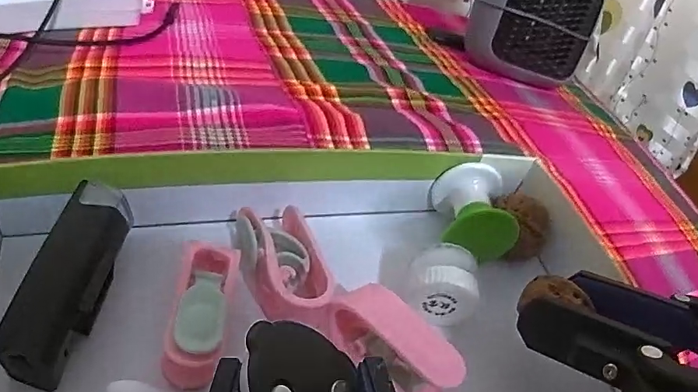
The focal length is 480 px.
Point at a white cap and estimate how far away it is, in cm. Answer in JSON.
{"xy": [440, 288], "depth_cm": 16.0}
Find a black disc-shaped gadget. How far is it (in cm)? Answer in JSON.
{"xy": [298, 372], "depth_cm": 11.2}
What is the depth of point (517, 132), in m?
0.30
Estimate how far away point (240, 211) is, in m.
0.17
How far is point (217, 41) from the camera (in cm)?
30.0
